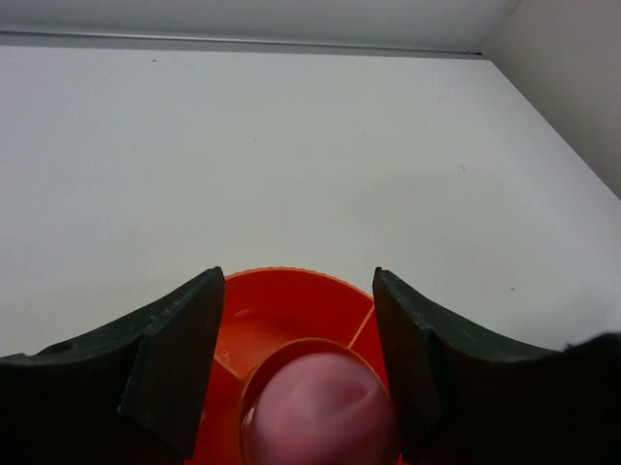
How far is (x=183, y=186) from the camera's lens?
12.48 inches

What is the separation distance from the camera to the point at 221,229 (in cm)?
30.7

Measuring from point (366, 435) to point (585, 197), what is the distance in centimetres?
58.5

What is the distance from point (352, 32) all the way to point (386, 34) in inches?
2.70

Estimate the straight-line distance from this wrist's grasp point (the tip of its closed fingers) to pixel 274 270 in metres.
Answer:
0.05

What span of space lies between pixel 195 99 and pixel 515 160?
42.6 centimetres

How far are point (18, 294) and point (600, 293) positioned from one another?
1.787 ft

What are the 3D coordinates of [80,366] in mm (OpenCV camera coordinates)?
(-37, 21, 60)

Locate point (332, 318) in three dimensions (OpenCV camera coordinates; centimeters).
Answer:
(1.0, 4.6, 20.4)

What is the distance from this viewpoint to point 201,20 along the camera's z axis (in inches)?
18.33

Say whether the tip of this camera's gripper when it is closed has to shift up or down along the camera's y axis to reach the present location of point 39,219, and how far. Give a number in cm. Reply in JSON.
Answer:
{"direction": "up", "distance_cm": 2.8}

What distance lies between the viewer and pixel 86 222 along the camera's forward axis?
272mm

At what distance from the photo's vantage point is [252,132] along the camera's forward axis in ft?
1.25

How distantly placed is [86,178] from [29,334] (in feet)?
0.40

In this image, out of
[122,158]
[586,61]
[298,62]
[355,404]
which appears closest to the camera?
[355,404]

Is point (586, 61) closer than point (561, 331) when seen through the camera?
No

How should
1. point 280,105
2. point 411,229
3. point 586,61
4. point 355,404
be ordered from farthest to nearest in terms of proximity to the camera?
point 586,61
point 280,105
point 411,229
point 355,404

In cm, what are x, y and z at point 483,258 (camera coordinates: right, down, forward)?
(17.6, 2.6, 39.4)

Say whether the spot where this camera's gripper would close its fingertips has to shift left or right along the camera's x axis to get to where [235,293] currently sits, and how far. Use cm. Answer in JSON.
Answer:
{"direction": "left", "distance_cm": 3.3}

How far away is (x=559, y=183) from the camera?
0.53 metres

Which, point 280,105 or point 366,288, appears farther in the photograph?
point 280,105

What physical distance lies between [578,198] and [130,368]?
24.17 inches

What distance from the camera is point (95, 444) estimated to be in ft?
0.22

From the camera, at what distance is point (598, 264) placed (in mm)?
456

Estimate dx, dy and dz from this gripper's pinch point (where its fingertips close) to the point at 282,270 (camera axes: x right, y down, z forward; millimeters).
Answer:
(-9, 1, 47)

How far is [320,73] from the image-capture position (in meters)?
0.48
